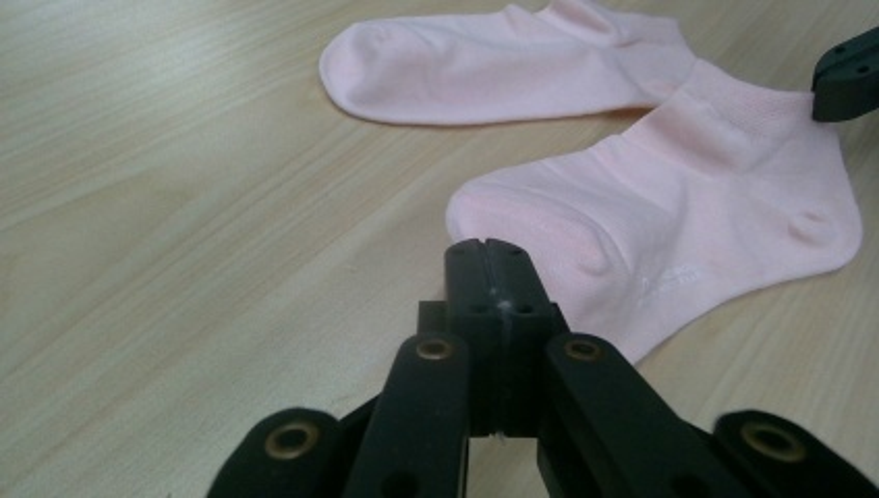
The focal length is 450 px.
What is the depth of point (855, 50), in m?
0.171
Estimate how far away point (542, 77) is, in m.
0.211
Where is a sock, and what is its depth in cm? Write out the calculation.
Position in the image: (697, 212)
Endpoints: (617, 135), (708, 308)
Size in pixels = √((708 - 617)² + (308 - 135)²) = 195 px
Physical size ≈ 7.9 cm
Depth = focal length × physical size / size in pixels = 450 × 7.9 / 195 = 18.2 cm
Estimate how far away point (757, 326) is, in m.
0.166
